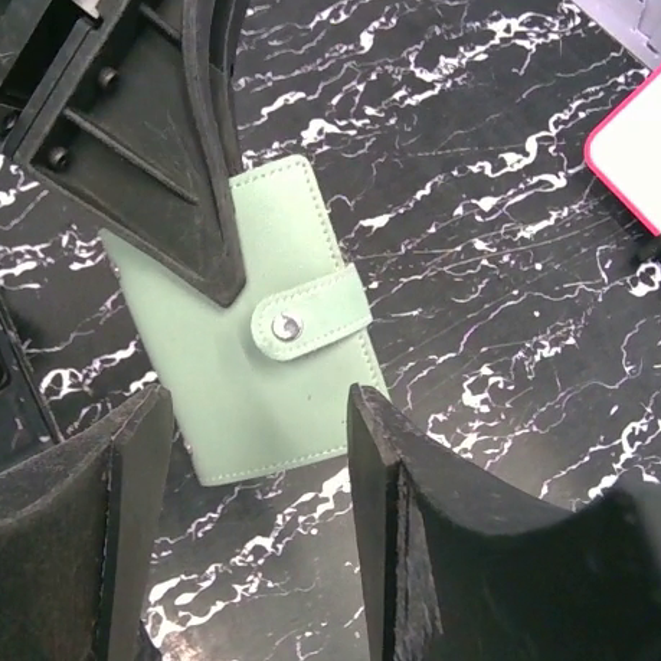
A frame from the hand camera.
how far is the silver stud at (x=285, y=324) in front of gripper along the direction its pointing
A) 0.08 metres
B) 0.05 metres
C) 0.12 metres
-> B) 0.05 metres
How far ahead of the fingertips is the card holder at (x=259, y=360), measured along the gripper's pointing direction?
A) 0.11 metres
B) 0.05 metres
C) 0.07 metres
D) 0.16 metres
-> B) 0.05 metres
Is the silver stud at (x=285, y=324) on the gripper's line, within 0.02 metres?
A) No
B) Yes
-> A) No
